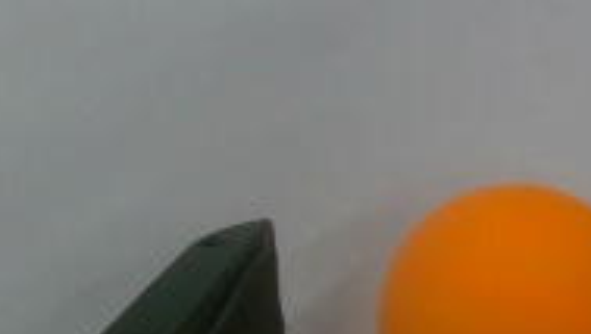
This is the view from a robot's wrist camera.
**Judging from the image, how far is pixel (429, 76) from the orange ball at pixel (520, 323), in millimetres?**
Around 78 millimetres

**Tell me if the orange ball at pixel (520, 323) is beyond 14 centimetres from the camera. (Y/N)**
N

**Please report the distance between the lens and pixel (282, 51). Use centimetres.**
Around 15 centimetres

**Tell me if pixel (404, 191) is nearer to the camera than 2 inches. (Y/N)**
N

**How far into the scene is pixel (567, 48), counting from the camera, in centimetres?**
Around 15 centimetres

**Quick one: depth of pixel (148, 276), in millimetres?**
Around 127 millimetres

